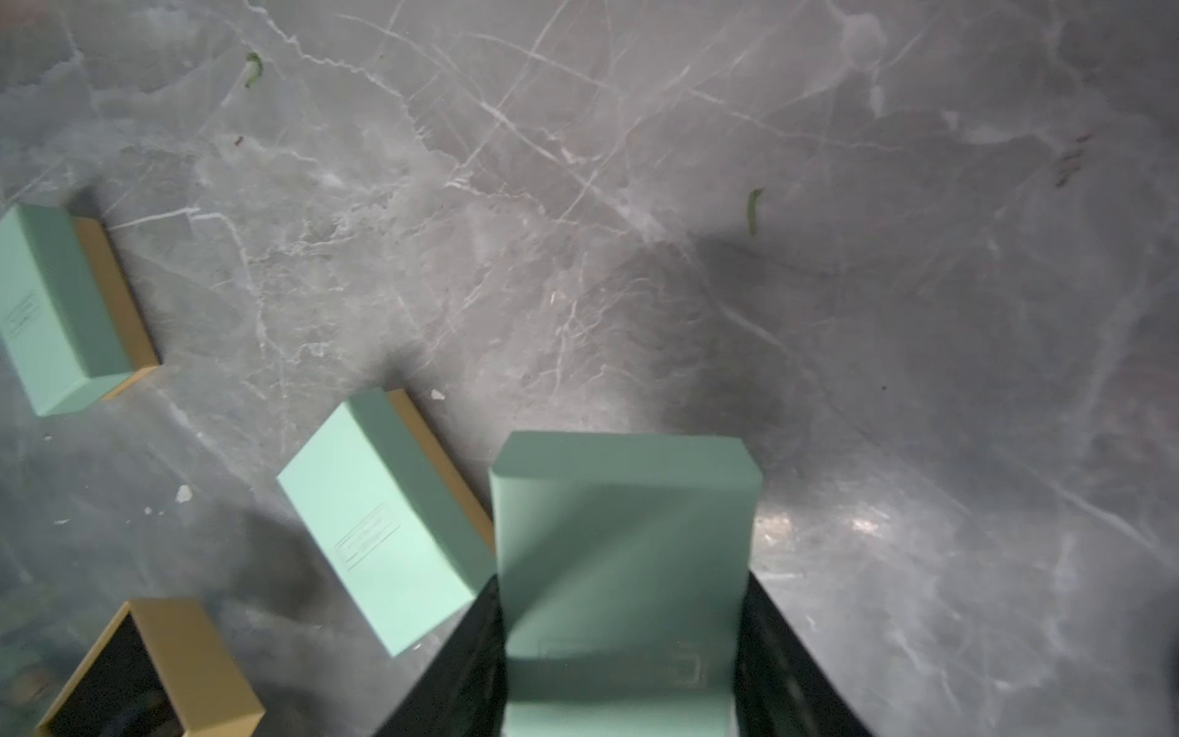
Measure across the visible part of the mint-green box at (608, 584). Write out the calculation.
Actual span: about 4.9 cm
Edge pixels: (498, 584), (746, 584)
Span in the image = 746 - 498 = 248 px
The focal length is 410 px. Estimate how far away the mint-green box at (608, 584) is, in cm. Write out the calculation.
Depth = focal length * actual span / span in the image = 410 * 4.9 / 248 = 8.1 cm
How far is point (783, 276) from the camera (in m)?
0.126
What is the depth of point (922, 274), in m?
0.116
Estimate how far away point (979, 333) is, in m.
0.114
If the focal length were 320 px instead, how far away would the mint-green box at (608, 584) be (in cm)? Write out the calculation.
Depth = focal length * actual span / span in the image = 320 * 4.9 / 248 = 6.3 cm
